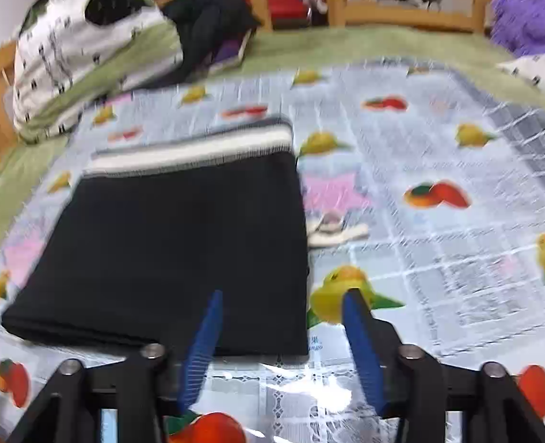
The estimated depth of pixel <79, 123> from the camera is 622mm.
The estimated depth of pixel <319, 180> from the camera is 351mm.
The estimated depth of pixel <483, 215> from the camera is 267mm.
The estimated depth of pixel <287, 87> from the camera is 544mm.
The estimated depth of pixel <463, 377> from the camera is 63mm.
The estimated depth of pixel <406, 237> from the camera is 269mm.
